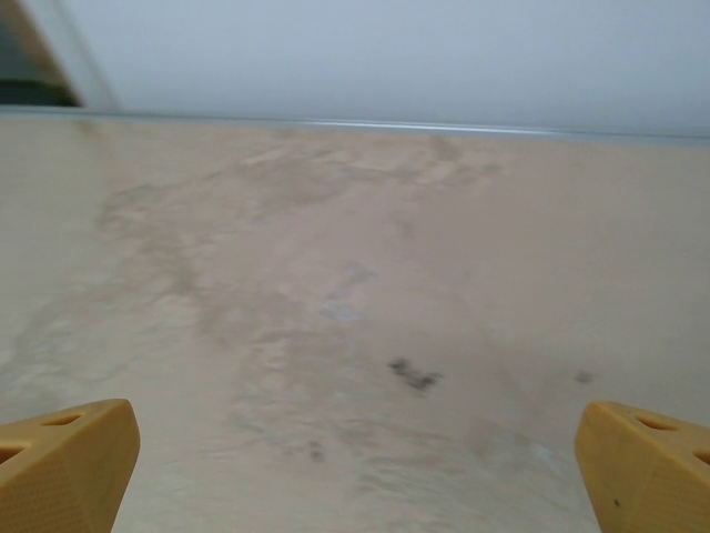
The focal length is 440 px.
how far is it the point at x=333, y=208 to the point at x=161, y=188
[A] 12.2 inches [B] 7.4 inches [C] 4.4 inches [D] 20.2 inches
[B]
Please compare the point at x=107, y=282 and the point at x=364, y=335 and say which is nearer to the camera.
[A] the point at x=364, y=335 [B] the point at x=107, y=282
[A]
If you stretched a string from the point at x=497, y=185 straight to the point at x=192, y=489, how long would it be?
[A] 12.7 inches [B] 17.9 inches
[A]
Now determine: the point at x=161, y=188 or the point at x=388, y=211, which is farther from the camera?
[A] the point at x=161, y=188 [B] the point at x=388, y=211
[A]
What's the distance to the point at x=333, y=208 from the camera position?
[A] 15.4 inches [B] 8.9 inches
[A]
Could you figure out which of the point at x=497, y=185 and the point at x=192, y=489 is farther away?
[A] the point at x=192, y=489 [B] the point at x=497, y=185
[B]
